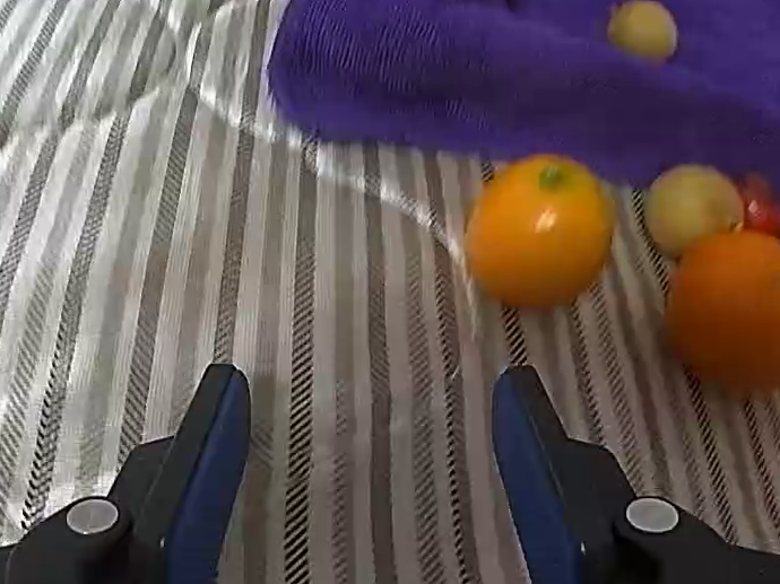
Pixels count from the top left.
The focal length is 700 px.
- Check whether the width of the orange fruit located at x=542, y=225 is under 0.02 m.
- no
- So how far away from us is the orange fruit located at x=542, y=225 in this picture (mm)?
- approximately 137 mm
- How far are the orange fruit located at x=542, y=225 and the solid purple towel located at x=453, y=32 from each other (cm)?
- approximately 5.1 cm
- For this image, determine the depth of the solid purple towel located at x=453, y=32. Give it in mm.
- approximately 157 mm
